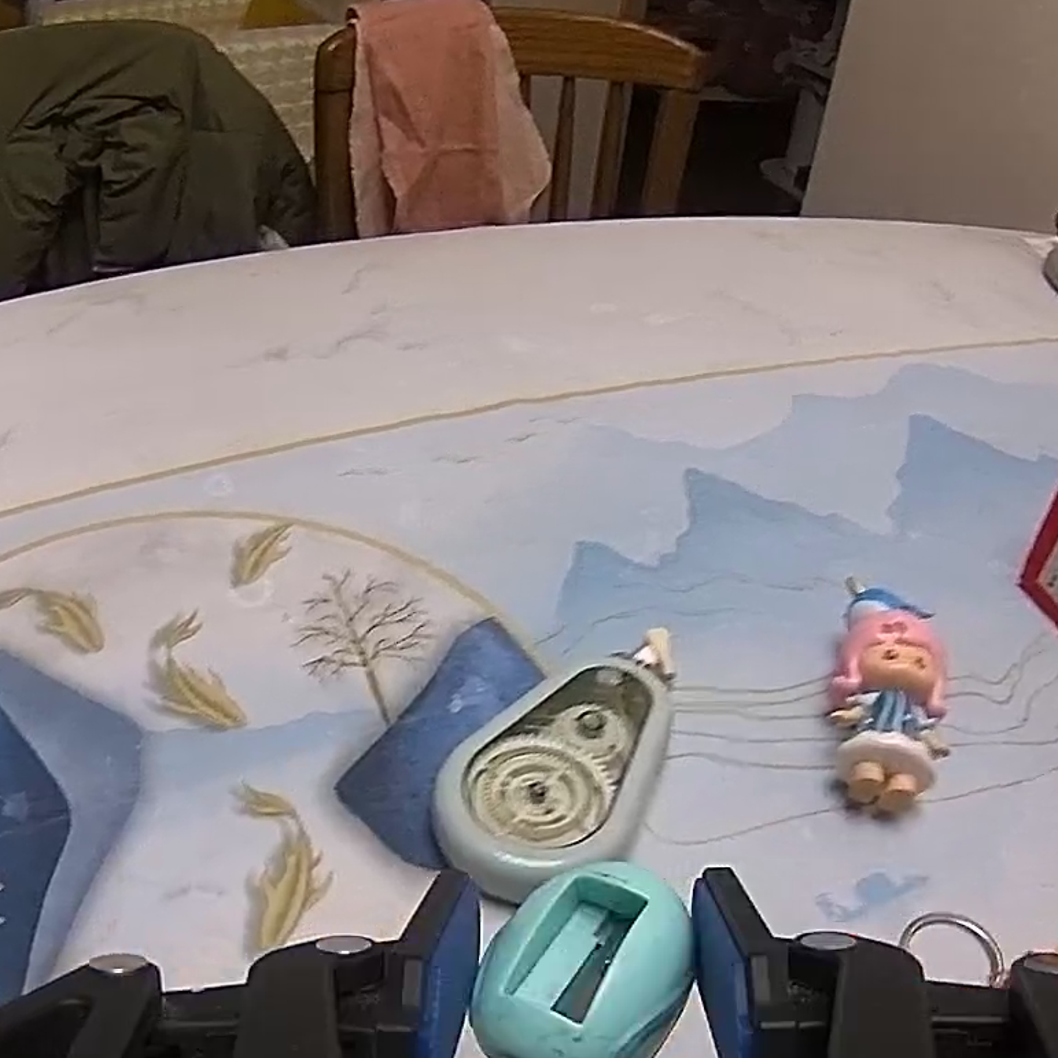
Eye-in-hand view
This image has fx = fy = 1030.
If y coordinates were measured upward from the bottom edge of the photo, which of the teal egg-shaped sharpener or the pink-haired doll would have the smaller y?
the teal egg-shaped sharpener
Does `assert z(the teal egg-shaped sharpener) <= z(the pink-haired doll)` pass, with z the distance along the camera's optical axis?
yes
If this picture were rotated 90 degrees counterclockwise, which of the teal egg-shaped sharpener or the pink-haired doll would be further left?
the pink-haired doll
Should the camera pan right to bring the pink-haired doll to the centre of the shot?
yes
